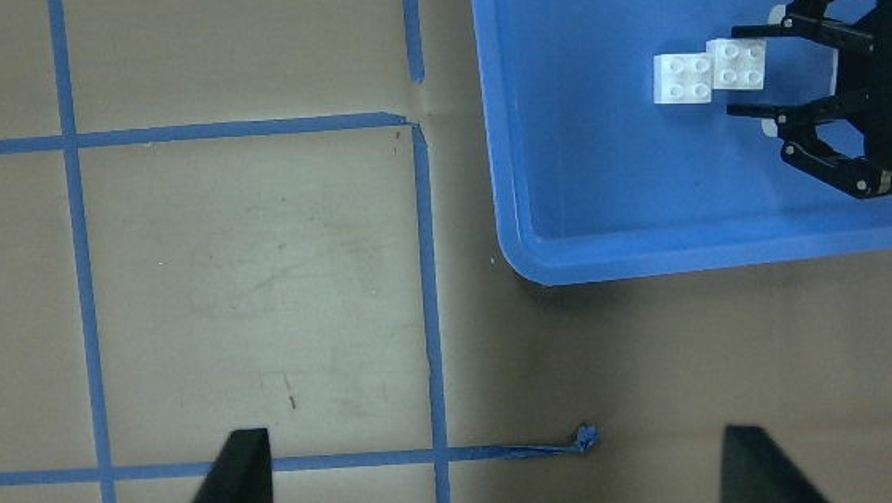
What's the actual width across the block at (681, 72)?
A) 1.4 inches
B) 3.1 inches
A

